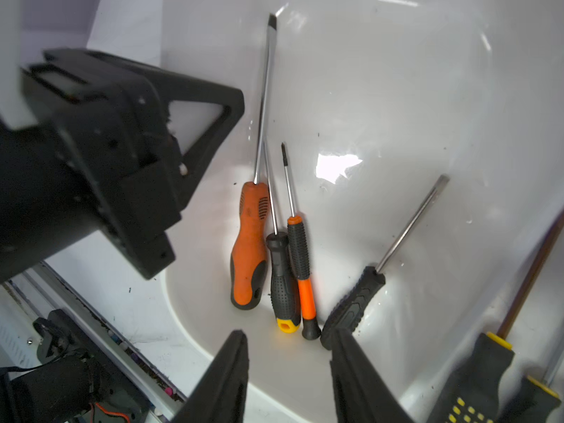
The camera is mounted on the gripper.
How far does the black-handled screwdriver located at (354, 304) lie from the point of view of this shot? Roughly 17.5 centimetres.
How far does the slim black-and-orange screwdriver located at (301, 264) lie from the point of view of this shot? Roughly 18.5 centimetres.
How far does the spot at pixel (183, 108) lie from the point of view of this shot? Roughly 12.5 centimetres.
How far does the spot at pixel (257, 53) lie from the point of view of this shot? Roughly 16.2 centimetres.
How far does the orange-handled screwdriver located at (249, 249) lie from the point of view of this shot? Roughly 18.7 centimetres.
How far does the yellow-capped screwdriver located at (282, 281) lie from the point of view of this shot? Roughly 18.7 centimetres.
